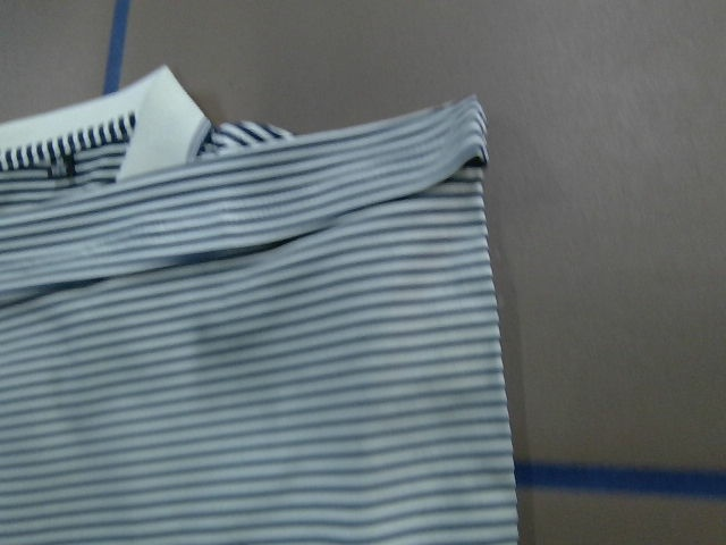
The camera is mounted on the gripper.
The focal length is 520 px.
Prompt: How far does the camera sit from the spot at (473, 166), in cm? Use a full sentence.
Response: Relative to the camera, the spot at (473, 166) sits at a depth of 22.1 centimetres.

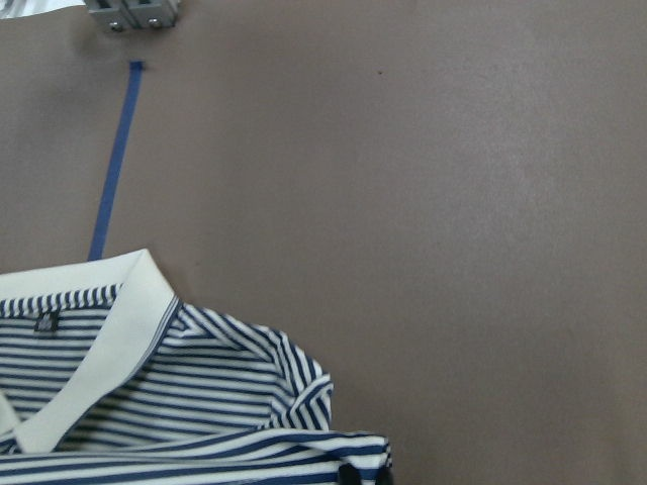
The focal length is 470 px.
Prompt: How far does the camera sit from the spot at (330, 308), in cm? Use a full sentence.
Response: Relative to the camera, the spot at (330, 308) sits at a depth of 27.8 centimetres.

